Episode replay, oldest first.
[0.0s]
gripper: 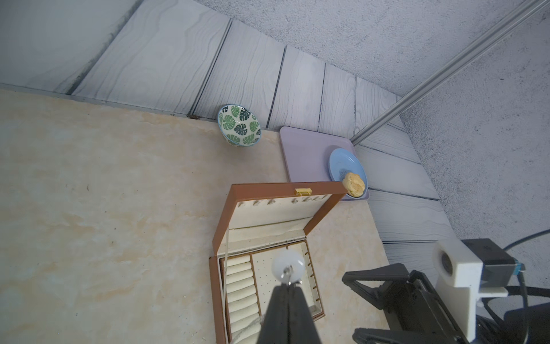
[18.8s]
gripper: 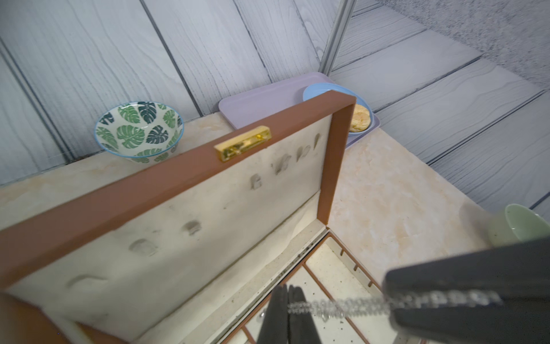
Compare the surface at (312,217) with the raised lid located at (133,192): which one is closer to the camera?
The raised lid located at (133,192).

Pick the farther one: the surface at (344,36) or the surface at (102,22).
The surface at (344,36).

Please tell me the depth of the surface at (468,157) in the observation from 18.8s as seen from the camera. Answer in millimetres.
485 millimetres.

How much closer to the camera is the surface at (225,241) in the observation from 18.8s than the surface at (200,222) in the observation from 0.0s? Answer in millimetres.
278 millimetres.

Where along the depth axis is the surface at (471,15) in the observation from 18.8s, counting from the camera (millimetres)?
407 millimetres.

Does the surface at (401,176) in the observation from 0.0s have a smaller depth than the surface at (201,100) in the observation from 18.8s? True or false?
False.

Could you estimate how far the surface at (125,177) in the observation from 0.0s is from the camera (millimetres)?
390 millimetres.

